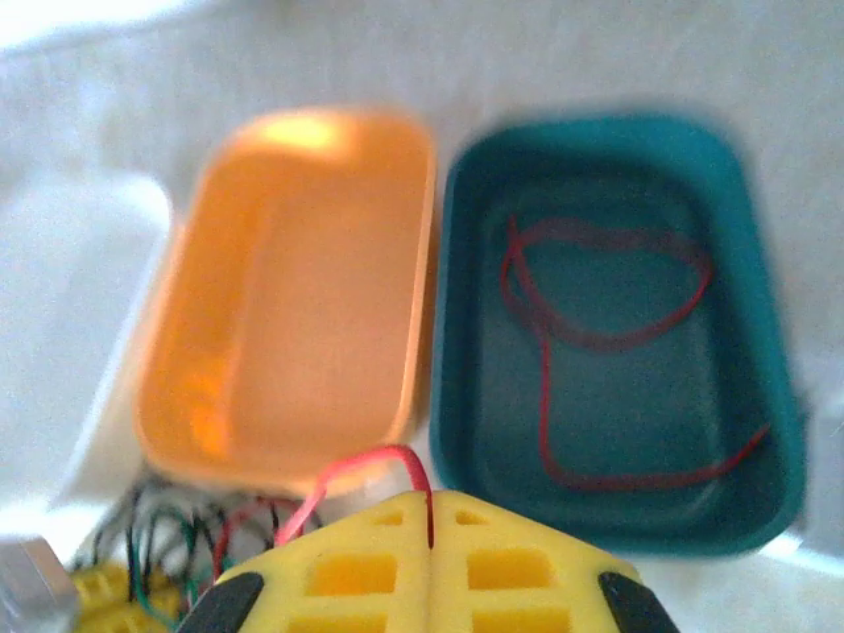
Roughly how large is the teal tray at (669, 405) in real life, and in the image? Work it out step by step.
True size ≈ 24.1 cm
Opposite edges: (617, 116), (617, 549)
Size in the image = 549 − 116 = 433 px
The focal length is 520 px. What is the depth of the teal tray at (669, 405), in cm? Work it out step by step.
Distance = focal length × true size ÷ size in the image = 520 × 24.1 ÷ 433 = 28.9 cm
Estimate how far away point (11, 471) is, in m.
0.36
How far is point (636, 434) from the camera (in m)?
0.29
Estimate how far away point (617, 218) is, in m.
0.35
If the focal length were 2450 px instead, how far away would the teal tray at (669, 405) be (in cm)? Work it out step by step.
Distance = focal length × true size ÷ size in the image = 2450 × 24.1 ÷ 433 = 136.4 cm
